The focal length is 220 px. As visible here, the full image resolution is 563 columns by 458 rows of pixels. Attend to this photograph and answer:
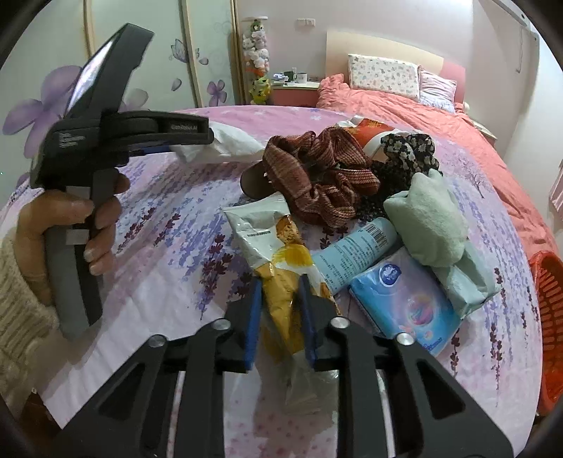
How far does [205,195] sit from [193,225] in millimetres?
40

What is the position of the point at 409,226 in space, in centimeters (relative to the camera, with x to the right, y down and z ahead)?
(8.6, -0.2, 12.7)

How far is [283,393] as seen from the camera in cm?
9.8

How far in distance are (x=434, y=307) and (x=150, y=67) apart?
1.434 m

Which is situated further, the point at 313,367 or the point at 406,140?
the point at 406,140

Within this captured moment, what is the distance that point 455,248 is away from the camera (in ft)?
0.336

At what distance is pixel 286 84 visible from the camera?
159.5 centimetres

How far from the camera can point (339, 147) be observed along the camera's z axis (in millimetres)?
163

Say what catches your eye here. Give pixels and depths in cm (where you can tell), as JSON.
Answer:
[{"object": "orange basket", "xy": [550, 317]}, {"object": "tissue", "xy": [232, 141], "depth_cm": 21.4}]

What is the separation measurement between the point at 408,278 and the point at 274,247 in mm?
88

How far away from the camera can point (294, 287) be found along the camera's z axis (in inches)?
4.30

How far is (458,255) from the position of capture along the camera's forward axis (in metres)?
0.100

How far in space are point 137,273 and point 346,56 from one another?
213.1 centimetres

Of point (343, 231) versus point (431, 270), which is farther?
point (343, 231)

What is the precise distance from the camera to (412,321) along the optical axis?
0.101 metres

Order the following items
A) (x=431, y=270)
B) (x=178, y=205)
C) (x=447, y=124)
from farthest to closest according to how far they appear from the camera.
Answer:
(x=447, y=124) → (x=178, y=205) → (x=431, y=270)

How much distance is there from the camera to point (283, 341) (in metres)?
0.104

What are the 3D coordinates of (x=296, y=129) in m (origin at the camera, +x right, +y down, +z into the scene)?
(0.023, -0.151, 0.304)
